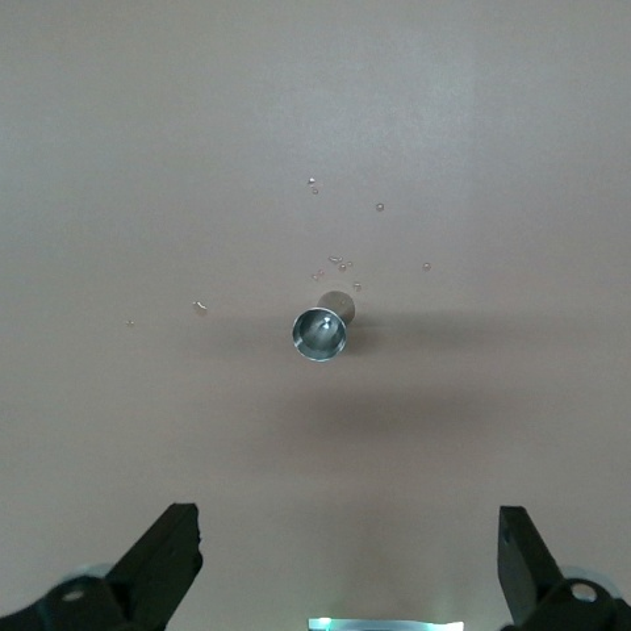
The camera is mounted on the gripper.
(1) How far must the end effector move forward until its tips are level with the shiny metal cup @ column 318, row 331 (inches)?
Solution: Around 11.6 in forward.
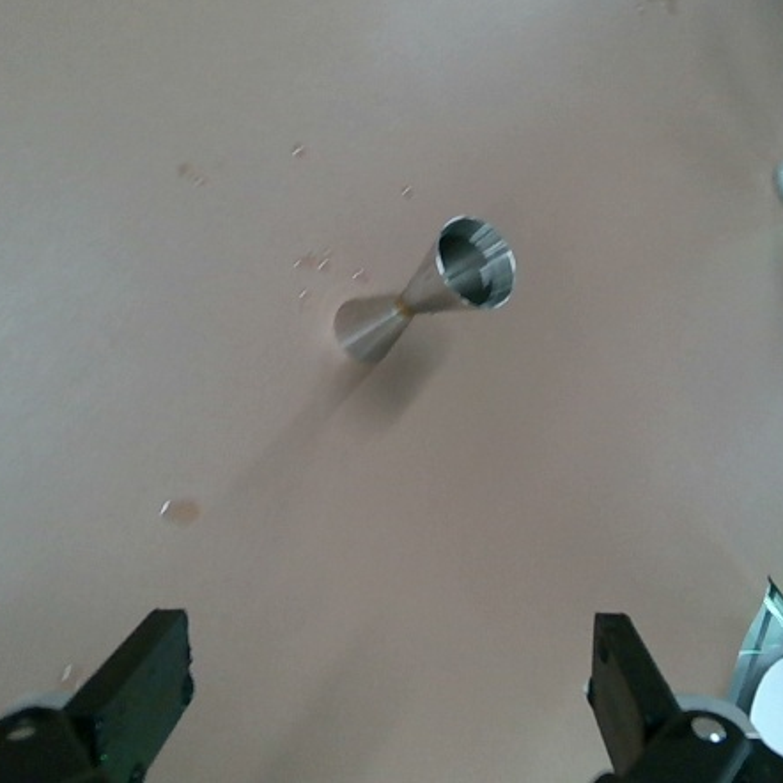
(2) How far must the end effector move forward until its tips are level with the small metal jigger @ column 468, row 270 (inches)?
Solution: Around 7.7 in forward.
